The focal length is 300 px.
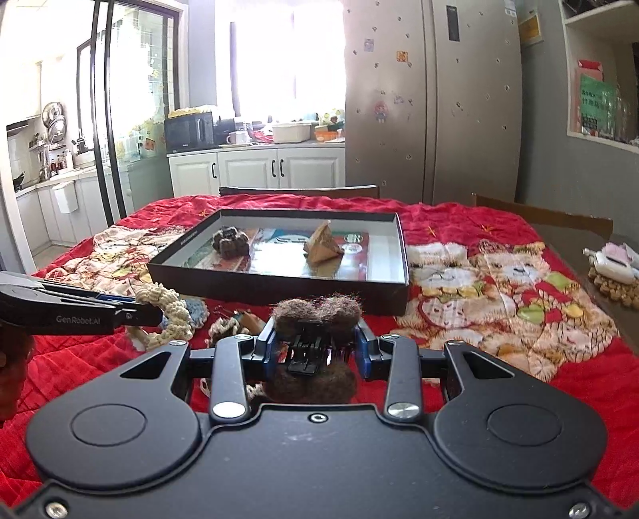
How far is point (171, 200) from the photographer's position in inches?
29.26

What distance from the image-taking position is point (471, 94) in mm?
1154

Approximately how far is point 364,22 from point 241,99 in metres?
1.394

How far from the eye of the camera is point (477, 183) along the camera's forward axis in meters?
1.327

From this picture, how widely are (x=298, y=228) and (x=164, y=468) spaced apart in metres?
0.482

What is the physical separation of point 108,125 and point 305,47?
155.4 centimetres

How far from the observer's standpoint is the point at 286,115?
6.987ft

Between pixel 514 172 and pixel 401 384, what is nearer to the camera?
pixel 401 384

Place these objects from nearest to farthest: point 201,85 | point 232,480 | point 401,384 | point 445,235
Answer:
1. point 232,480
2. point 401,384
3. point 445,235
4. point 201,85

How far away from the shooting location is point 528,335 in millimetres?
250

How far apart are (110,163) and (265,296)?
1.916 m

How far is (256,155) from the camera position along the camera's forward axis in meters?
1.886

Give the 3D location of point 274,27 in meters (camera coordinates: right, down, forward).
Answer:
(-0.345, -1.800, 1.879)

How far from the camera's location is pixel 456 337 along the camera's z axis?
26.2cm

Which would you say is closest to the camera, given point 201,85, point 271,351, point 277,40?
point 271,351

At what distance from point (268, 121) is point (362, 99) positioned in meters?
1.085

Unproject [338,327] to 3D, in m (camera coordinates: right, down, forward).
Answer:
(0.009, 0.032, 0.121)

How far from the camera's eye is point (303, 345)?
0.395 ft

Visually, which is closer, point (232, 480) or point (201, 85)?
point (232, 480)

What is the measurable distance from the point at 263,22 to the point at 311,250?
2.420m

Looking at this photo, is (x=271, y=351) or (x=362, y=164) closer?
(x=271, y=351)

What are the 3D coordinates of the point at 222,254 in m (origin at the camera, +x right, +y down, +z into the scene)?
(-0.140, 0.004, 0.422)

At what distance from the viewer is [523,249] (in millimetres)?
416
